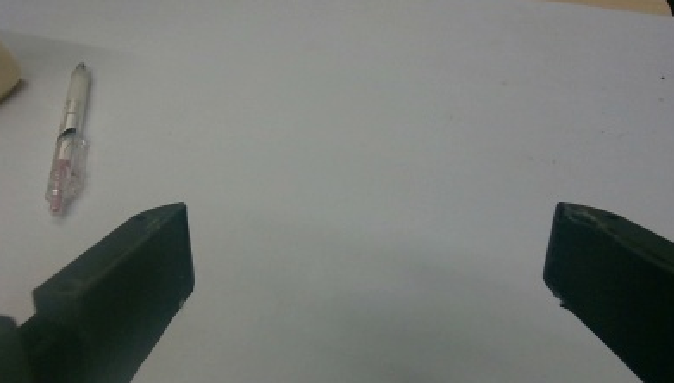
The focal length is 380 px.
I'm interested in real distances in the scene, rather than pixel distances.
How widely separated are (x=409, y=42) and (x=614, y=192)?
0.17 m

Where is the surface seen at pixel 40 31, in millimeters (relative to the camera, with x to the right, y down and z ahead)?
(-271, -146, 337)

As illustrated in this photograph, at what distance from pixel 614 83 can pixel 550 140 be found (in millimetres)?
76

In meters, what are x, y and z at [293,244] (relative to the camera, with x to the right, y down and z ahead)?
(-0.021, 0.026, 0.185)

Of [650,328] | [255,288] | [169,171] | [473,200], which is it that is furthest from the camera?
[169,171]

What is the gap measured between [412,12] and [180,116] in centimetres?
20.5

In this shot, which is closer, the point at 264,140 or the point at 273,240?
the point at 273,240

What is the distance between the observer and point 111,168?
224mm

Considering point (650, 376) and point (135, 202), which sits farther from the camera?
point (135, 202)

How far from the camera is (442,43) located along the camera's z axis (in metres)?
0.28

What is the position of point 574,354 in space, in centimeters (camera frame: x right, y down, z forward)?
(9.4, 6.4, 14.7)

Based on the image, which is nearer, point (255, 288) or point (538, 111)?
point (255, 288)

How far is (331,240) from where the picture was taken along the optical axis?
0.607 feet

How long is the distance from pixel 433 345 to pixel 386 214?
0.218ft

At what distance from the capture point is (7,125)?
25.5 centimetres

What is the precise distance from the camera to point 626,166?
204 mm

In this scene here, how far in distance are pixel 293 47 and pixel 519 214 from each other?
0.669 ft

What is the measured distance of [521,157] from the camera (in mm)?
211

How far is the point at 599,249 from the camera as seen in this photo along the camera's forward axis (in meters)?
0.07

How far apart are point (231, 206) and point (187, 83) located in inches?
4.84

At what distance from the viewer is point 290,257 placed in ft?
0.59

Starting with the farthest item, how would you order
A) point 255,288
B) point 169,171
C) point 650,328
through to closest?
point 169,171
point 255,288
point 650,328

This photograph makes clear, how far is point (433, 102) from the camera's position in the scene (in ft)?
0.80
